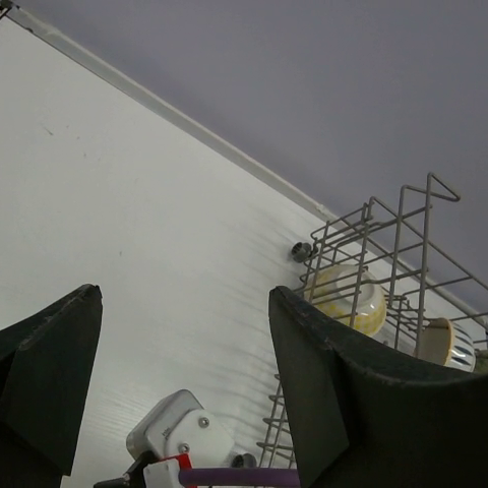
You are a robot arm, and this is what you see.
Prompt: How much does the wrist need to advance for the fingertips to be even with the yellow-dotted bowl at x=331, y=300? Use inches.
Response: 7.8

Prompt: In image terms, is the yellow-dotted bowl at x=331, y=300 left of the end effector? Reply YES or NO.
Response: NO.

